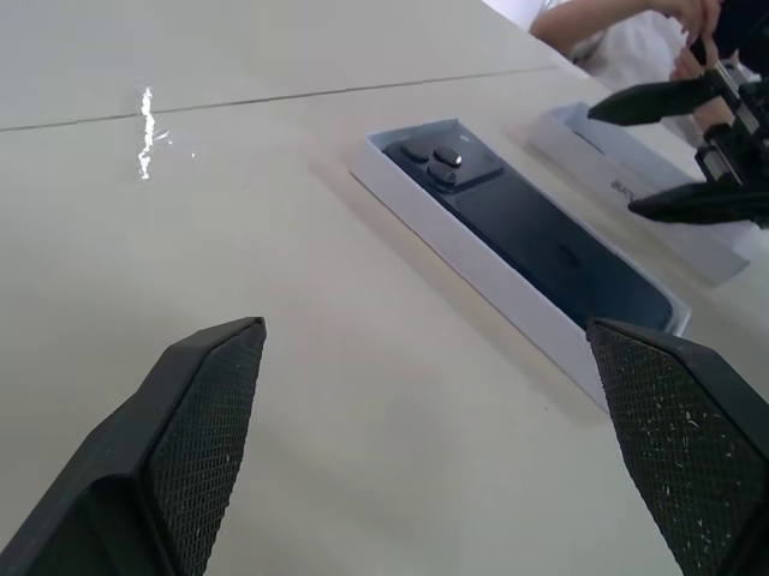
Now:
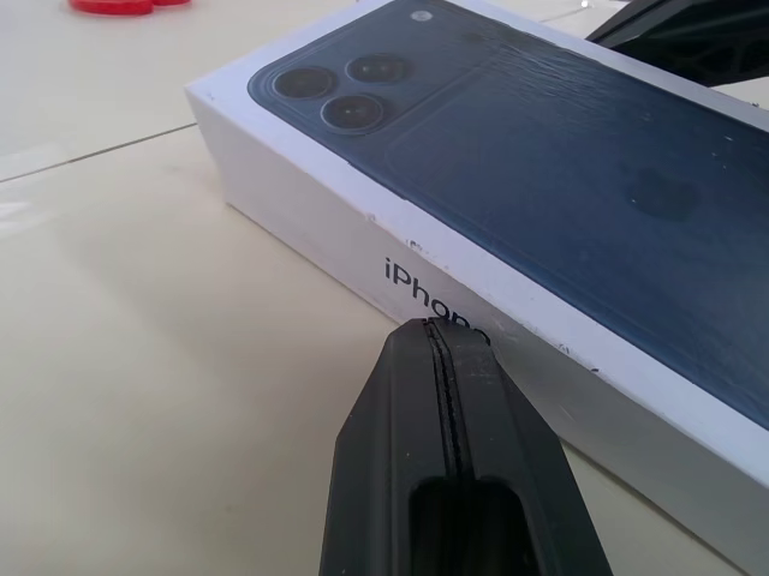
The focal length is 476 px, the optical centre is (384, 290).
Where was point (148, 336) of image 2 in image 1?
[294, 243]
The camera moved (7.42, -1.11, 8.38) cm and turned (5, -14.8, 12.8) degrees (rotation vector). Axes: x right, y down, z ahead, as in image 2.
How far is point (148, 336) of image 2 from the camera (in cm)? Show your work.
In image 1: (294, 243)
Lens distortion: small
Without the rotation = (294, 243) rotated by (-5, 14.8, -12.8) degrees = (414, 292)
Disparity in x = 414 - 148 = 266 px
Pixels from centre = 414 - 384 = 30 px
Depth = (focal length × move right - pixels from centre × move ahead) / disparity = (476 × 7.42 - 30 × 8.38) / 266 = (3531.92 - 251.4) / 266 = 3280.52 / 266 = 12.3 cm
